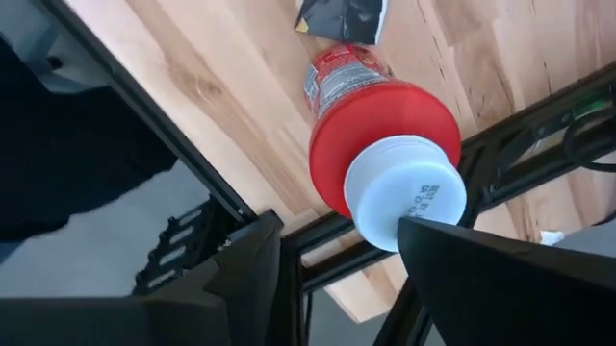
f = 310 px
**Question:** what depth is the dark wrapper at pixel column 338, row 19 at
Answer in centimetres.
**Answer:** 22.9

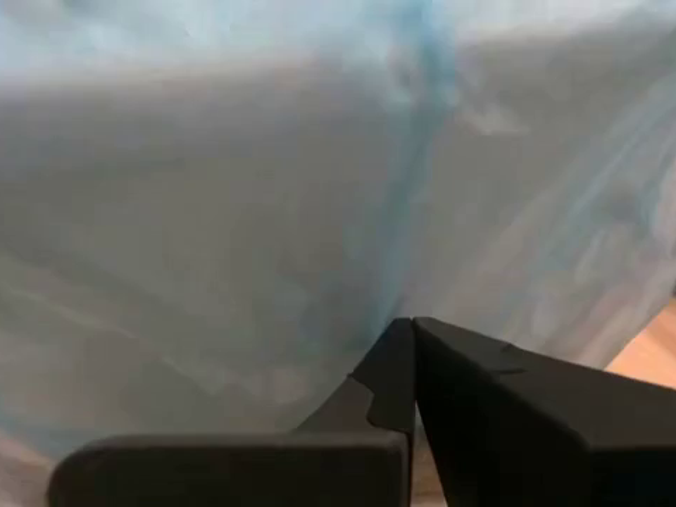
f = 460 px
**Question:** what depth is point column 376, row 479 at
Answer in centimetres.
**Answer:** 3.7

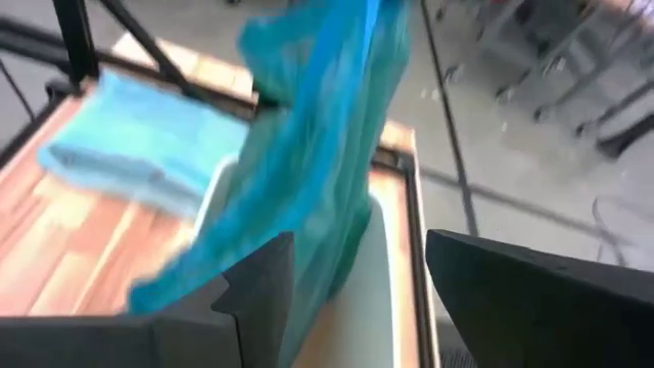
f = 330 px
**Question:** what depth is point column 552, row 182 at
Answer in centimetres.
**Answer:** 262.7

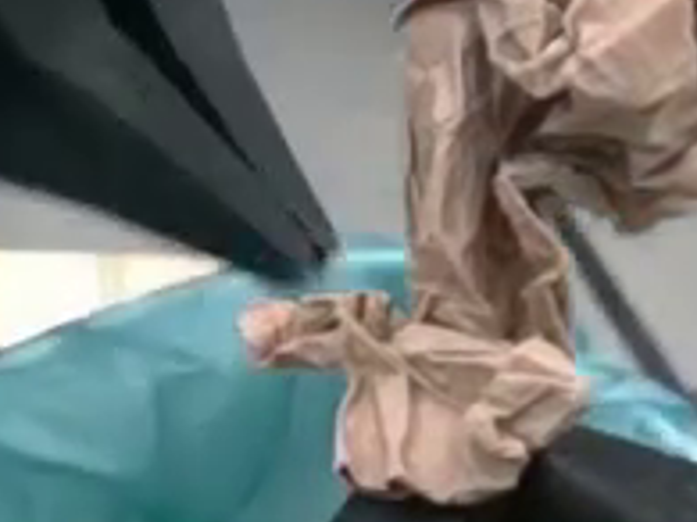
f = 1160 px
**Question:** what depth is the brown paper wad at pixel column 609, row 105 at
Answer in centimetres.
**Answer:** 9.8

